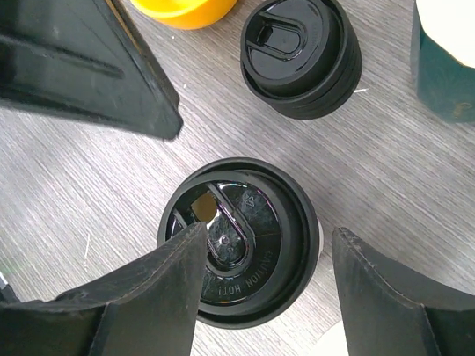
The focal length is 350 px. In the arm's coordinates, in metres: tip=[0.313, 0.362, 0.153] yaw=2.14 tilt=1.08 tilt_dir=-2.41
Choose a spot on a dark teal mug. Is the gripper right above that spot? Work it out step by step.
Dark teal mug: at (471, 62)
Where the gripper would land: (276, 237)
Gap right in the image ≈ 0.091 m
Gap up in the image ≈ 0.077 m
Image right, in the arm's axes = (cos(yaw), sin(yaw)) = (cos(2.14), sin(2.14)) = (-0.539, 0.842)
Image up, in the arm's axes = (-sin(yaw), cos(yaw)) = (-0.842, -0.539)
Move = gap right × image right + gap up × image up = 0.091 × (-0.539, 0.842) + 0.077 × (-0.842, -0.539) = (-0.114, 0.035) m
Target = tip + move = (0.313, 0.362) + (-0.114, 0.035) = (0.199, 0.397) m
Distance to move = √((-0.114)² + 0.035²) = 0.119 m
Lined up (within 0.02 m)? 0.119 ≥ 0.02, so no
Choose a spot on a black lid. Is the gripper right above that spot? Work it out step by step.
Black lid: at (242, 248)
Where the gripper would land: (276, 237)
Gap right in the image ≈ -0.018 m
Gap up in the image ≈ -0.005 m
Image right, in the arm's axes = (cos(yaw), sin(yaw)) = (cos(2.14), sin(2.14)) = (-0.539, 0.842)
Image up, in the arm's axes = (-sin(yaw), cos(yaw)) = (-0.842, -0.539)
Move = gap right × image right + gap up × image up = -0.018 × (-0.539, 0.842) + (-0.005) × (-0.842, -0.539) = (0.014, -0.012) m
Target = tip + move = (0.313, 0.362) + (0.014, -0.012) = (0.327, 0.350) m
Distance to move = √(0.014² + (-0.012)²) = 0.018 m
Lined up (within 0.02 m)? 0.018 < 0.02, so yes
